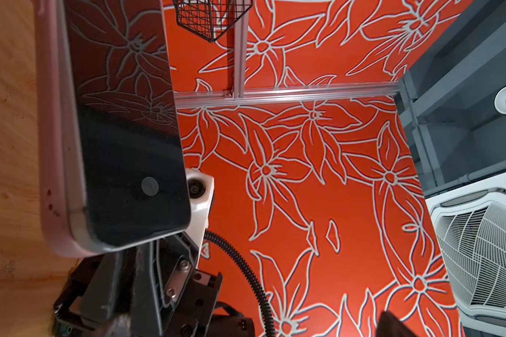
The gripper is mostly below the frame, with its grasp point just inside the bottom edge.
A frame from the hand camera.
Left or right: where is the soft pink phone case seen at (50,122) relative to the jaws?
Left, I think.
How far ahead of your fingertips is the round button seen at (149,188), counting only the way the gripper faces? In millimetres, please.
The round button seen at (149,188): 42 mm.
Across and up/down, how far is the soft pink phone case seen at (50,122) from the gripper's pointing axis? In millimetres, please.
It's 67 mm to the left and 66 mm up.
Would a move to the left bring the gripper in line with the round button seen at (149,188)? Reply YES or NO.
YES
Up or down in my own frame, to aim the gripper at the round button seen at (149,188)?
In the gripper's frame, the vertical direction toward the round button seen at (149,188) is up.
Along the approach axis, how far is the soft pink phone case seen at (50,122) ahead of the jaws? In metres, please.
That'd be 0.025 m.
